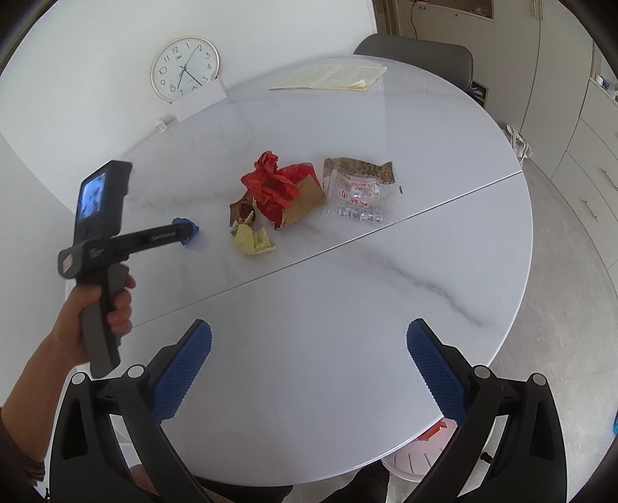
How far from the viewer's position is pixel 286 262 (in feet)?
0.940

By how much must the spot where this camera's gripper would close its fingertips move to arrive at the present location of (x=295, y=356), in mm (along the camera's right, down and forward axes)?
(-14, 68, 102)

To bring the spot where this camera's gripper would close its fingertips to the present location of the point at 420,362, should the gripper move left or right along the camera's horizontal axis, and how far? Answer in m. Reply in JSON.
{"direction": "right", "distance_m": 0.049}

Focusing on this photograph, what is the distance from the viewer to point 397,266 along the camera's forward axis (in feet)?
0.826

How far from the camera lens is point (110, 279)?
178 millimetres

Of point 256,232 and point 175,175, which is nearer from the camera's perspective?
point 256,232

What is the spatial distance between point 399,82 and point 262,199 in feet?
1.731

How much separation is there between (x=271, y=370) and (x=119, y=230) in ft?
0.692

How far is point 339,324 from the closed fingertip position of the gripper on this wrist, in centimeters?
11.8

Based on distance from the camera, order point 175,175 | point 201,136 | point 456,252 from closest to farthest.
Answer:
point 456,252 < point 175,175 < point 201,136

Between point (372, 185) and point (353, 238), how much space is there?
0.069 m

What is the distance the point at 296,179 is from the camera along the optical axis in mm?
293

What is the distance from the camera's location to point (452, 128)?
1.126ft

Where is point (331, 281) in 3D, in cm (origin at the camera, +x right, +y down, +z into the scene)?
(2.6, 2.9, 26.2)

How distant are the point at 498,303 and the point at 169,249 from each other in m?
0.472

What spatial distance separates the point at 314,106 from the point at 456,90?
1.253 feet

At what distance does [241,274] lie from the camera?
29.3 cm

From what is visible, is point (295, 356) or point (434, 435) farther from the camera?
point (434, 435)

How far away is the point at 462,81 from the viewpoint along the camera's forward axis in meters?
0.477

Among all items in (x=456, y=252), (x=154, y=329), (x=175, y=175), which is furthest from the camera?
(x=175, y=175)

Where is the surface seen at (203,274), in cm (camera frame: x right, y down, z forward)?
(-14.5, 2.7, 30.8)

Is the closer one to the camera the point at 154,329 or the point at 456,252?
the point at 456,252

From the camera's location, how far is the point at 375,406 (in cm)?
18.9

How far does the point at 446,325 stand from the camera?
0.682 feet

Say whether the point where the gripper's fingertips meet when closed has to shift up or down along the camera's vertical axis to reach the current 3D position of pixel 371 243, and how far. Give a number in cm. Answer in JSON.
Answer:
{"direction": "up", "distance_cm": 5.0}

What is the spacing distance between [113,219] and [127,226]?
348 millimetres

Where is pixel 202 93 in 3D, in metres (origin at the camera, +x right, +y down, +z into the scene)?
(-0.349, -0.534, 0.601)
